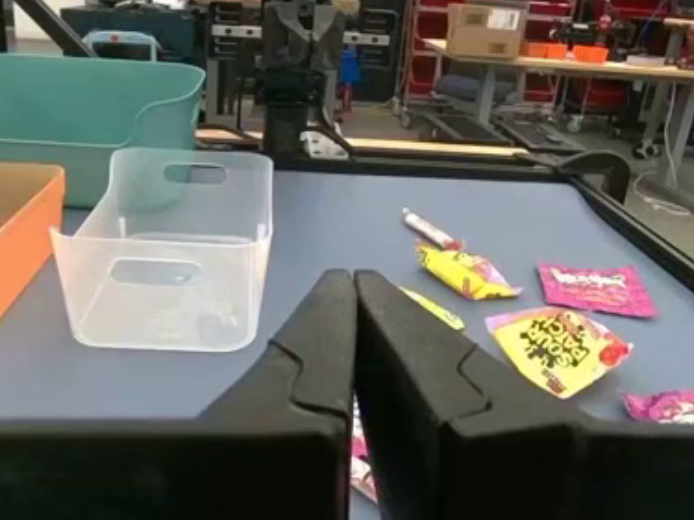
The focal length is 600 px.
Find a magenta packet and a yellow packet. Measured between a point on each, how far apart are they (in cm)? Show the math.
Magenta packet: at (578, 287), depth: about 50.3 cm
Yellow packet: at (458, 267), depth: about 48.8 cm
Offset across the image: about 10.7 cm
Depth offset = 50.3 - 48.8 = 1.5 cm
Straight-line distance = sqrt(offset across the image^2 + depth offset^2) = sqrt(10.7^2 + 1.5^2) = 10.8 cm
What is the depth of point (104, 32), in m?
2.700
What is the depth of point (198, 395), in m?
0.355
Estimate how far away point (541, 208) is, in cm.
68.0
